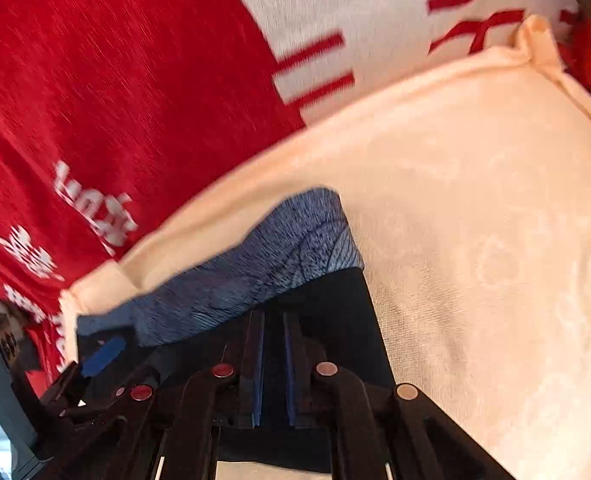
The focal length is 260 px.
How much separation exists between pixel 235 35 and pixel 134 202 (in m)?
0.186

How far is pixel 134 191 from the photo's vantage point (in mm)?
212

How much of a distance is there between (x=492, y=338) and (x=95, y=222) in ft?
1.195

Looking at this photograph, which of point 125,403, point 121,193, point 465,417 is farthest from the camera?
point 121,193

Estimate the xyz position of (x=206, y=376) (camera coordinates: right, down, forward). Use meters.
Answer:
(-0.027, 0.042, 0.070)

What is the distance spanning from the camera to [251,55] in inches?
5.10

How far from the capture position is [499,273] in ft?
0.386

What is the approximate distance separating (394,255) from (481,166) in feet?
0.280

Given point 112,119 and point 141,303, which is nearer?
point 112,119

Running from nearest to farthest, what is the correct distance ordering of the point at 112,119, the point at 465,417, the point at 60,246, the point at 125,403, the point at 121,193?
1. the point at 125,403
2. the point at 465,417
3. the point at 112,119
4. the point at 121,193
5. the point at 60,246

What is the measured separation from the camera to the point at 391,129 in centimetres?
17.1

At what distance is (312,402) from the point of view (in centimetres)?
6.6

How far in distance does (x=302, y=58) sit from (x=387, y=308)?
0.162 metres

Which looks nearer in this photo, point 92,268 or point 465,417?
point 465,417

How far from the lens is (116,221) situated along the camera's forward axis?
0.241 metres

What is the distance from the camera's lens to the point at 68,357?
484mm

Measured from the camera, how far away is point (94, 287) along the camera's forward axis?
417 mm

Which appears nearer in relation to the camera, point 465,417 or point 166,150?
point 465,417

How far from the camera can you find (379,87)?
0.540 feet

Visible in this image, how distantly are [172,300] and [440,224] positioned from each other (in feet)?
0.727

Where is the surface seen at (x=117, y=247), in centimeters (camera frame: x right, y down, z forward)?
(-22.2, 0.7, 27.7)

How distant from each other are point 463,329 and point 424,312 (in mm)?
27

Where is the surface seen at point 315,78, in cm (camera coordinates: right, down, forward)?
(1.5, -10.8, 15.3)
